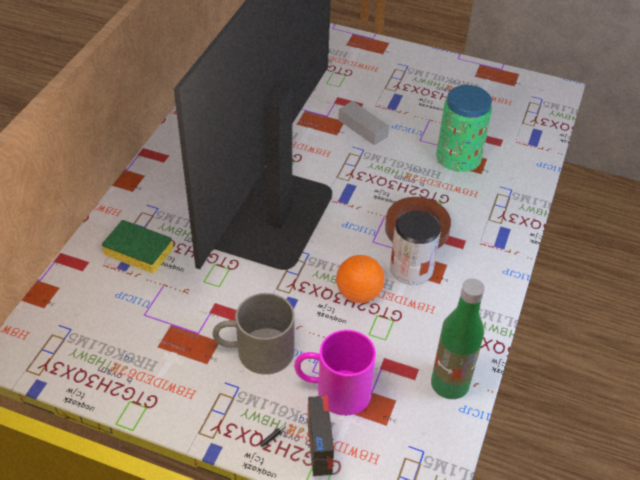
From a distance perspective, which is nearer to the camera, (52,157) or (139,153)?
(52,157)

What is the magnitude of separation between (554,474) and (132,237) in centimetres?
113.3

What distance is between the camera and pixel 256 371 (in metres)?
1.347

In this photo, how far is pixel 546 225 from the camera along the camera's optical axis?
2542 millimetres

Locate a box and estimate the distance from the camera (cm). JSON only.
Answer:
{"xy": [320, 436], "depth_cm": 120.1}

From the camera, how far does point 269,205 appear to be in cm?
151.3

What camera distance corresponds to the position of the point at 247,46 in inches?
48.11

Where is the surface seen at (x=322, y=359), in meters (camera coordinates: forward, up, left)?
(1.244, -0.169, -0.004)

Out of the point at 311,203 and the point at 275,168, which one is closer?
the point at 275,168

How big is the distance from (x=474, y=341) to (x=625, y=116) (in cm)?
155.1

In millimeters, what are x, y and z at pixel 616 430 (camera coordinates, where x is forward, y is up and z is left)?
(2089, -453, -705)

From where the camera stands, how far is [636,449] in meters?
2.056

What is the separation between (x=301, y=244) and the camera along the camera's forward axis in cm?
152.0

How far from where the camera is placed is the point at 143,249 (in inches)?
58.20

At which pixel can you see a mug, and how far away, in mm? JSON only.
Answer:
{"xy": [262, 323], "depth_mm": 1393}

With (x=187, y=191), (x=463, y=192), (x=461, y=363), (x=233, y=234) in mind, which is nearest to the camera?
(x=187, y=191)

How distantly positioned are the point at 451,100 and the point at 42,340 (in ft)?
2.663

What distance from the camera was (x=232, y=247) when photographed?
1512 mm

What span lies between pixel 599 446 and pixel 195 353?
113.4cm
